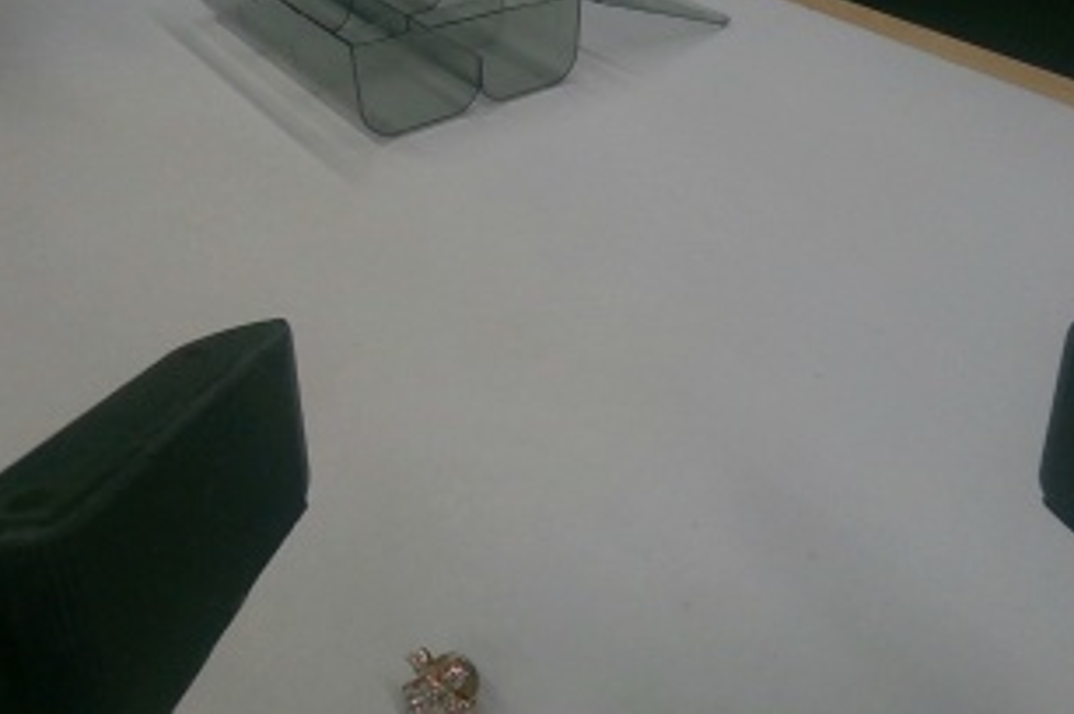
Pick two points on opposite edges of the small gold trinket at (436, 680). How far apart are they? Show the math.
Physical size ≈ 1.4 cm
Edges: (411, 680), (477, 680)
Size in pixels = 477 - 411 = 66 px
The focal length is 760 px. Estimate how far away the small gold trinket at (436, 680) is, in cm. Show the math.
Distance = focal length · physical size / size in pixels = 760 · 1.4 / 66 = 16.1 cm
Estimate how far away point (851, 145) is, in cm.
36.3
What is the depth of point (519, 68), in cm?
36.5
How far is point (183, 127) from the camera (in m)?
0.331
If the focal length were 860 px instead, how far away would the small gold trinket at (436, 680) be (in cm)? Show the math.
Distance = focal length · physical size / size in pixels = 860 · 1.4 / 66 = 18.2 cm
